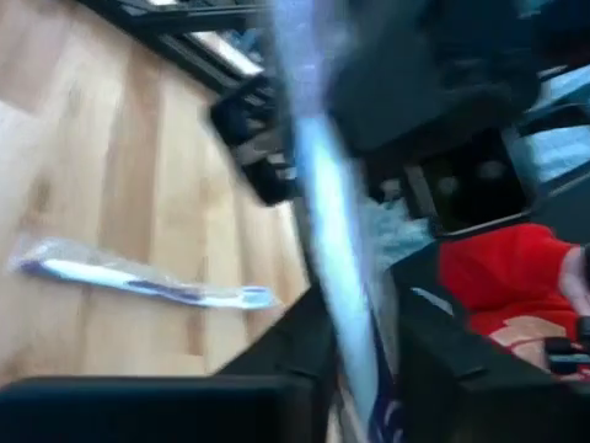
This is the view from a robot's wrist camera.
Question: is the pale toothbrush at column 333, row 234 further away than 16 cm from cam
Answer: No.

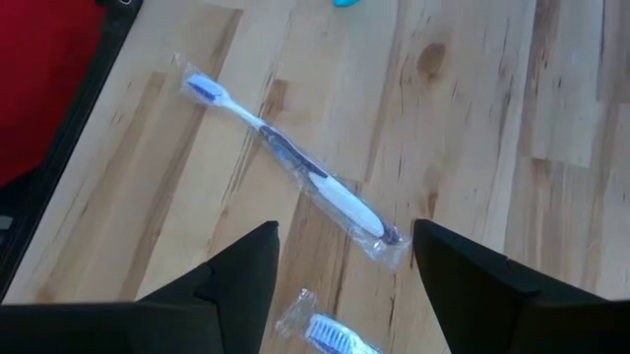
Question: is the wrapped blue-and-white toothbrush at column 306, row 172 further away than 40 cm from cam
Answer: No.

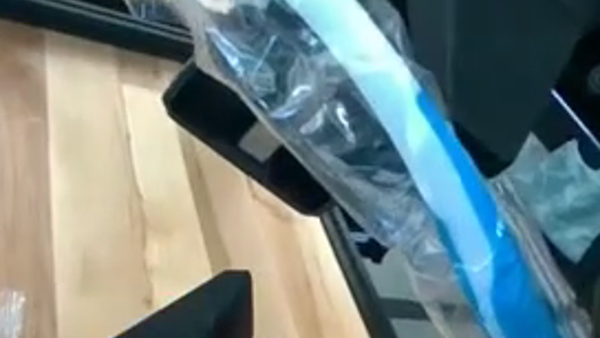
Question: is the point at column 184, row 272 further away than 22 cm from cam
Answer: Yes.

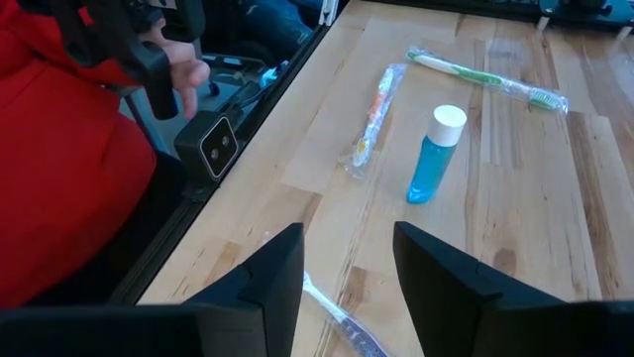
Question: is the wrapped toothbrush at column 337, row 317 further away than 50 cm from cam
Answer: No.

